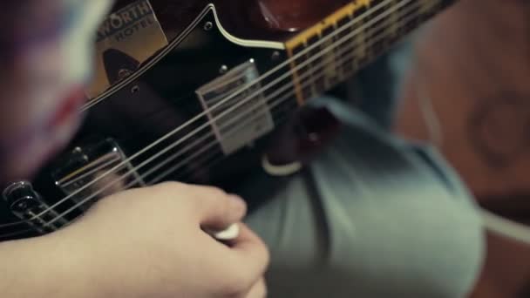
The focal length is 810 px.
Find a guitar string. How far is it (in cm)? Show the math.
Position in the image: (212, 144)
Opposite edges: (44, 225), (413, 16)
Apparent size = √((413 − 44)² + (225 − 16)²) = 424 px
Physical size ≈ 27.8 cm
Depth = focal length × physical size ÷ apparent size = 810 × 27.8 ÷ 424 = 53.1 cm
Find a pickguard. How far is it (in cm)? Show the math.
Position in the image: (183, 111)
Opposite edges: (35, 184), (284, 57)
Apparent size = √((284 − 35)² + (184 − 57)²) = 280 px
Physical size ≈ 16.9 cm
Depth = focal length × physical size ÷ apparent size = 810 × 16.9 ÷ 280 = 48.9 cm
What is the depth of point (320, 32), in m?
0.510
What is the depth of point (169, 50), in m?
0.461
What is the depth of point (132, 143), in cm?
48.4
